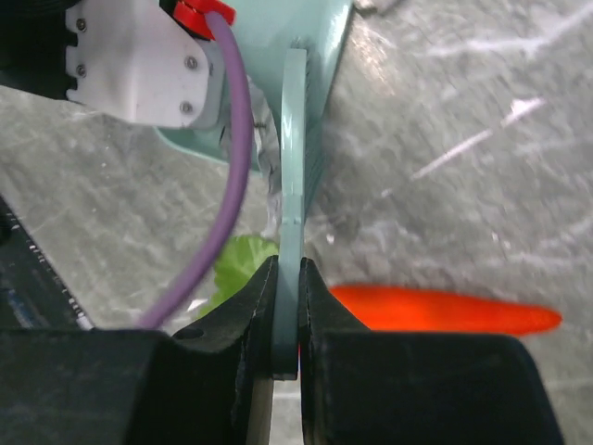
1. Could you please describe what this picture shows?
A black gripper grasps the edge of a pale teal object over a grey surface with light reflections, with a long orange-red item, something leafy and green, and a purple cable also in view.
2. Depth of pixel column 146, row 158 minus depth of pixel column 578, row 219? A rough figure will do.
0.06 metres
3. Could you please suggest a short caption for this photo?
Gripper above a grey speckled surface
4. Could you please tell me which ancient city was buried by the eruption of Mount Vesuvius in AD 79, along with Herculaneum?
Pompeii was buried by that eruption.
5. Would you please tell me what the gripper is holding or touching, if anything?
It is holding the rim of a pale teal object between its black fingers.
